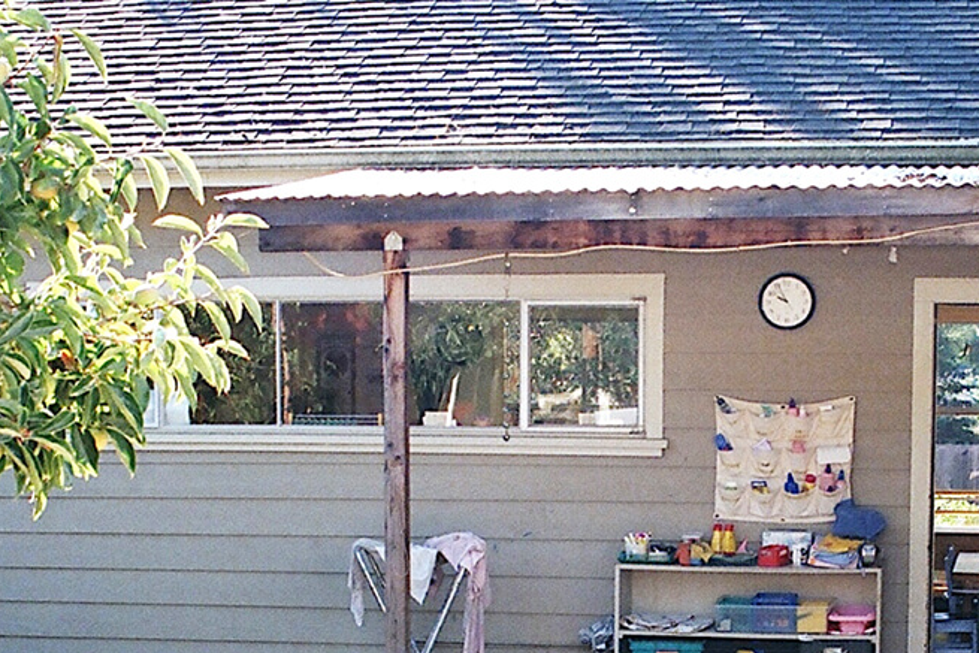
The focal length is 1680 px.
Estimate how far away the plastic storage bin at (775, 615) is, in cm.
798.4
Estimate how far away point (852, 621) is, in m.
7.92
